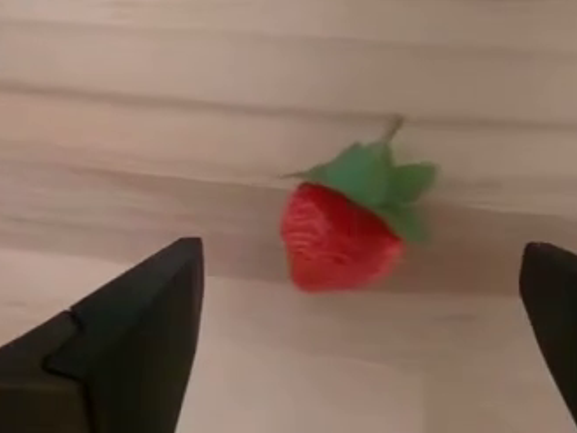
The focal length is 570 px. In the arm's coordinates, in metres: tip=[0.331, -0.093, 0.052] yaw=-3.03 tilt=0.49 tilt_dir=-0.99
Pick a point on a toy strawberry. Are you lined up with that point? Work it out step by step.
Toy strawberry: at (343, 224)
Going straight down, the gripper lands at: (377, 253)
Error right in the picture ≈ -0.008 m
Error up in the picture ≈ 0.008 m
Picture right, in the arm's axes = (cos(yaw), sin(yaw)) = (cos(-3.03), sin(-3.03)) = (-0.994, -0.111)
Picture up, in the arm's axes = (-sin(yaw), cos(yaw)) = (0.111, -0.994)
Move = error right × picture right + error up × picture up = -0.008 × (-0.994, -0.111) + 0.008 × (0.111, -0.994) = (0.009, -0.007) m
Target = tip + move = (0.331, -0.093) + (0.009, -0.007) = (0.340, -0.100) m
Distance to move = √(0.009² + (-0.007)²) = 0.011 m
Lined up (within 0.02 m)? 0.011 < 0.02, so yes
